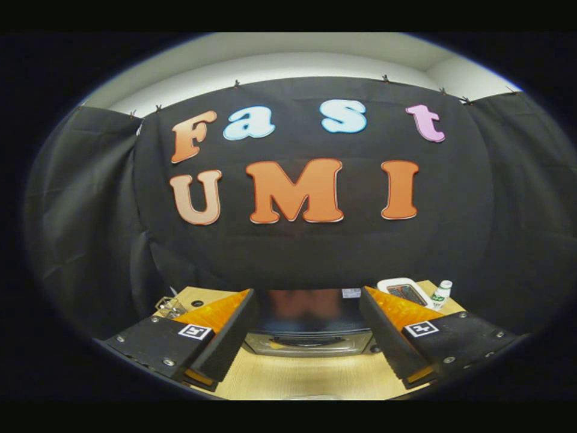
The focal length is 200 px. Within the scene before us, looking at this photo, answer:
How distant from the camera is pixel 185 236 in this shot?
2.979 feet

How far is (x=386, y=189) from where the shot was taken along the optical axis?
710 mm

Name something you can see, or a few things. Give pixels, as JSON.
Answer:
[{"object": "small white bottle", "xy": [440, 294]}]

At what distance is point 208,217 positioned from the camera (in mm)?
860

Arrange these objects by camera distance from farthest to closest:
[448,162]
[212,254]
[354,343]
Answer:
[212,254] → [448,162] → [354,343]

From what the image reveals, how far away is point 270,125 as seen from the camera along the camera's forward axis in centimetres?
72.7

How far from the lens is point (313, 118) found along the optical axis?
0.694 metres

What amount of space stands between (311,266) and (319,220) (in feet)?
0.785

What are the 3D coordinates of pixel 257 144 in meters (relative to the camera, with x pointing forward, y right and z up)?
(0.753, -0.132, 0.337)

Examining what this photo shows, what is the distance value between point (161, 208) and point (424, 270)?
1387 millimetres

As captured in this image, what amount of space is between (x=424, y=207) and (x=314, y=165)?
1.679 feet

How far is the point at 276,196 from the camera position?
0.784 meters

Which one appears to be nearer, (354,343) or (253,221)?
(354,343)

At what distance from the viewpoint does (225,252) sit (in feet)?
2.898

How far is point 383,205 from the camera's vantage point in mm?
726

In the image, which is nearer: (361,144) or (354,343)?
(354,343)

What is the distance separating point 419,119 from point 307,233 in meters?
0.775

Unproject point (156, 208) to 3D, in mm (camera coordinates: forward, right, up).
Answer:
(907, -730, 59)
